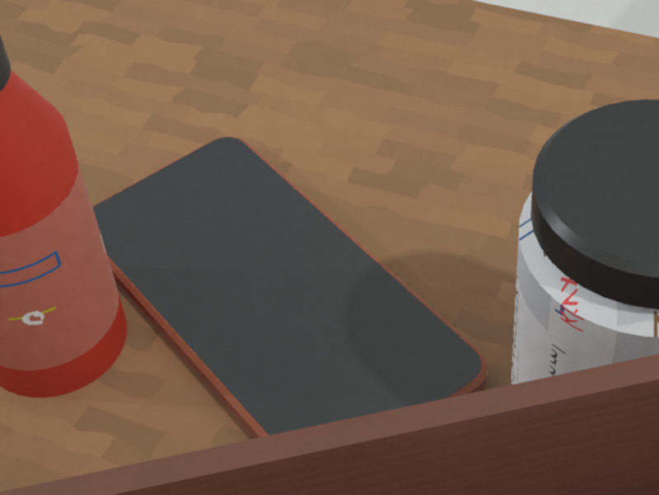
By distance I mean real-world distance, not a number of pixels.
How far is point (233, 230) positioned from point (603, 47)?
0.176 meters

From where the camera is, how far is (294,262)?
429 mm

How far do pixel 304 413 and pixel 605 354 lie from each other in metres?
0.115

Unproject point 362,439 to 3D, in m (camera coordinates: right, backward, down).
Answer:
(0.006, -0.245, 0.038)

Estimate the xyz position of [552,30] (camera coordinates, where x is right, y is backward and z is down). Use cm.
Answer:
(9.2, -51.7, -9.0)

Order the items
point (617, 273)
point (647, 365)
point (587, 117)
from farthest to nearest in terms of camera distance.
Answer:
point (587, 117)
point (617, 273)
point (647, 365)

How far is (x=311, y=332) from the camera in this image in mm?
407

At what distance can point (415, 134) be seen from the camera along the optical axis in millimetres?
480

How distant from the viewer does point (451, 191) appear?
1.502 ft

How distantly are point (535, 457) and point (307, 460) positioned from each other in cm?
5.0

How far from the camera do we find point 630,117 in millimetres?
313

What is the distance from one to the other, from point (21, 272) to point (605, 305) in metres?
0.170

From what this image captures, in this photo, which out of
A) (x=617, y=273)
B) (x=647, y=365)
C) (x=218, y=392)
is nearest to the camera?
(x=647, y=365)

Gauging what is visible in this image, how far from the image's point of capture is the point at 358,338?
0.404 m

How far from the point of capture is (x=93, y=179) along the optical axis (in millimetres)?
477

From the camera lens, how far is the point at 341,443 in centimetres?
24.4

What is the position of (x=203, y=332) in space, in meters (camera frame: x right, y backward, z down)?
(-0.042, -0.411, 0.028)

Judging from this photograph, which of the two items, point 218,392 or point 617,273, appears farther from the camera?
point 218,392

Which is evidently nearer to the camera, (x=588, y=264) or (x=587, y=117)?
(x=588, y=264)

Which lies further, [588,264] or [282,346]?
[282,346]

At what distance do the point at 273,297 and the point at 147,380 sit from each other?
5.0 centimetres

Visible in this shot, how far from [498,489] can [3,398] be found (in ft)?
0.661

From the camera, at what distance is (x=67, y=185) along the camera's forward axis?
361 millimetres
